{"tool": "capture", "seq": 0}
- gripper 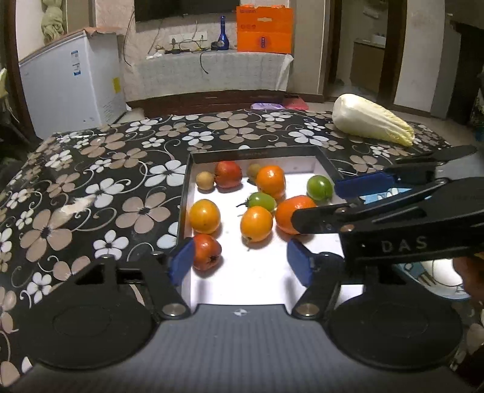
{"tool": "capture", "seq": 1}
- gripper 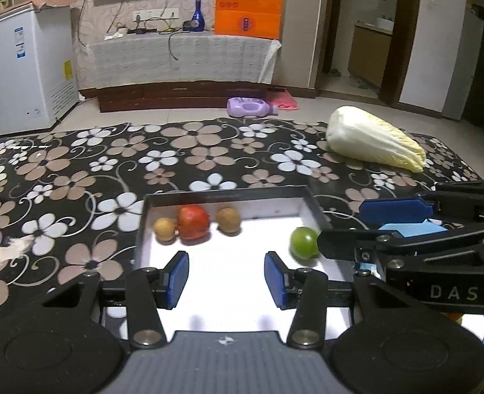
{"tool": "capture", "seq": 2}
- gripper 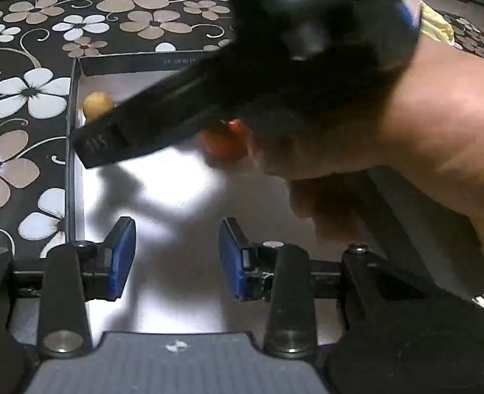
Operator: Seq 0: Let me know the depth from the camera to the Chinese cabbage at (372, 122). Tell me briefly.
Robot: About 382 mm.
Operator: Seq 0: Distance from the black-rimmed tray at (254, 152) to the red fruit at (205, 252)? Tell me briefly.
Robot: Roughly 153 mm.
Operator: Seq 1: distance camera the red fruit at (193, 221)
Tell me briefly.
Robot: Depth: 251 mm.
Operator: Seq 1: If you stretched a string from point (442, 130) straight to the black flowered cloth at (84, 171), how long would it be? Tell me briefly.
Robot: Around 3062 mm.
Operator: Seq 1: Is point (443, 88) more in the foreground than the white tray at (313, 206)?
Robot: No.
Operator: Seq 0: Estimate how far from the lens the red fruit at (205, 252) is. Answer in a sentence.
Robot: That's 180 mm.
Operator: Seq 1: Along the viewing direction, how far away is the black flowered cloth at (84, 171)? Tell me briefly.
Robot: Roughly 344 mm.
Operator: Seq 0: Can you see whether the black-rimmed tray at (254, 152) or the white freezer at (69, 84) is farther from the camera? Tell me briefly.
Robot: the white freezer
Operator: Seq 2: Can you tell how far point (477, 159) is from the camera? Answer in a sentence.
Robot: It's about 96 mm away.
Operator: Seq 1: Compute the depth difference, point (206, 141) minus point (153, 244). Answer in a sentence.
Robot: The gap is 177 mm.
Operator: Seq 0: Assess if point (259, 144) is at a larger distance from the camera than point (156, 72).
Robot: No.
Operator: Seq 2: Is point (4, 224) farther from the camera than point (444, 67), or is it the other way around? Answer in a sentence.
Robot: Point (4, 224) is further.
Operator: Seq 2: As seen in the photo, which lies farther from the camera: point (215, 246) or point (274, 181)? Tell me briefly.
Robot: point (274, 181)
